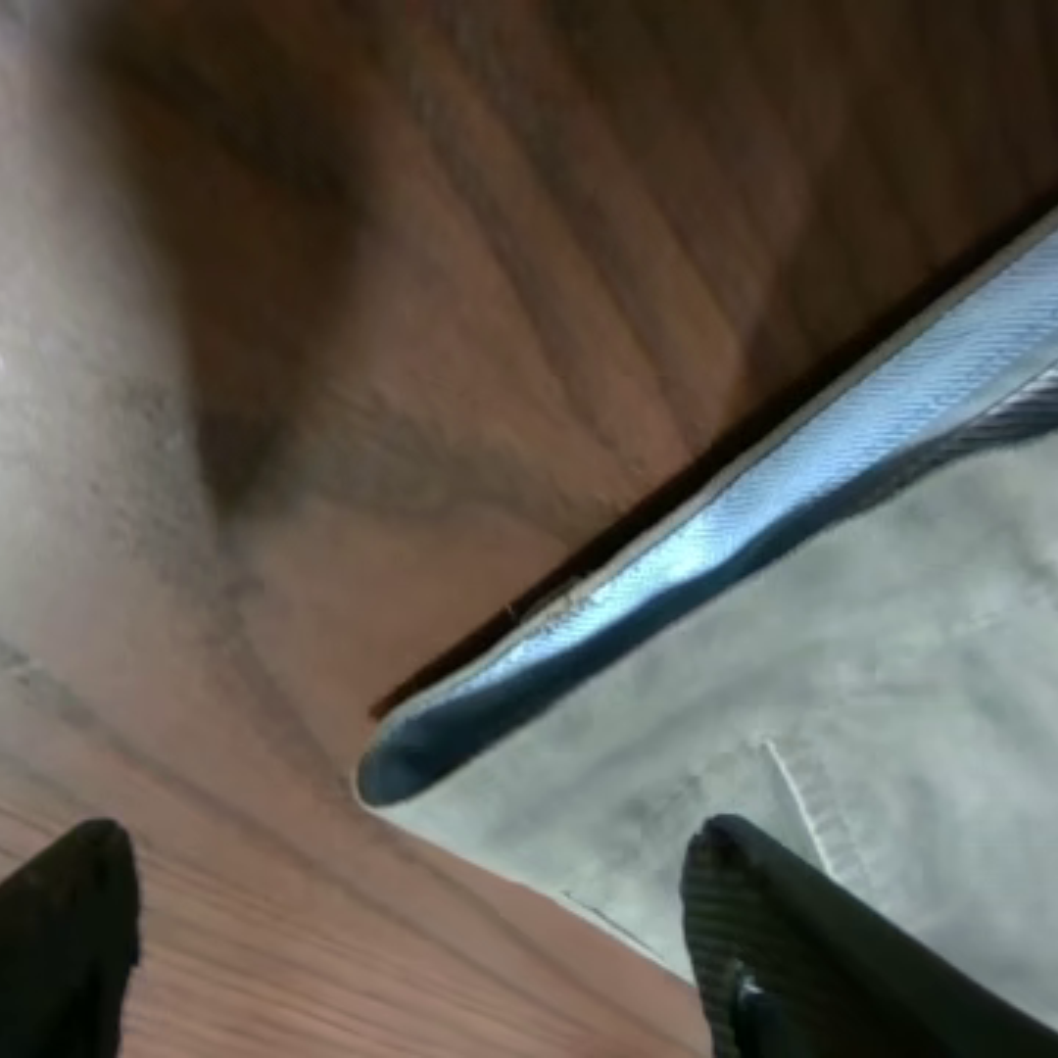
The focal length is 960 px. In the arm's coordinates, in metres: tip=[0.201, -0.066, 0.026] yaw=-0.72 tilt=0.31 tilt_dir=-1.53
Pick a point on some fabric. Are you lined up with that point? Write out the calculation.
Fabric: pixel (1009, 703)
Where the gripper would land: (342, 601)
Offset right in the picture ≈ 0.111 m
Offset up in the picture ≈ -0.036 m
Picture right, in the arm's axes = (cos(yaw), sin(yaw)) = (cos(-0.72), sin(-0.72)) = (0.752, -0.659)
Picture up, in the arm's axes = (-sin(yaw), cos(yaw)) = (0.659, 0.752)
Move = offset right * picture right + offset up * picture up = 0.111 * (0.752, -0.659) + (-0.036) * (0.659, 0.752) = (0.060, -0.100) m
Goal = tip + move = (0.201, -0.066) + (0.060, -0.100) = (0.261, -0.166) m
Length of the move = sqrt(0.060^2 + (-0.100)^2) = 0.117 m
Lined up (within 0.02 m)? 0.117 >= 0.02, so no
